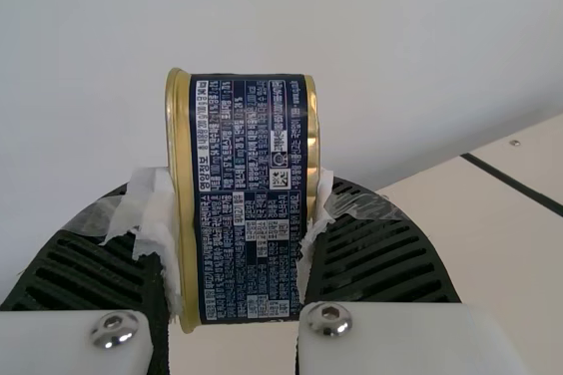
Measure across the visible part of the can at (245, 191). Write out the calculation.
True size ~ 7.8 cm
Endpoints: (240, 75), (251, 321)
Size in pixels = sqrt((251 - 240)**2 + (321 - 75)**2) = 246 px
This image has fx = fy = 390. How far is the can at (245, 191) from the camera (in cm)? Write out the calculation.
Depth = focal length * true size / size in pixels = 390 * 7.8 / 246 = 12.4 cm
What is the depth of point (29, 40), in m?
0.307
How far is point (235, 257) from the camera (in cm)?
12.1
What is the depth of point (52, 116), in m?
0.342
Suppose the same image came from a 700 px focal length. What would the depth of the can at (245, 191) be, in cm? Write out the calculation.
Depth = focal length * true size / size in pixels = 700 * 7.8 / 246 = 22.2 cm
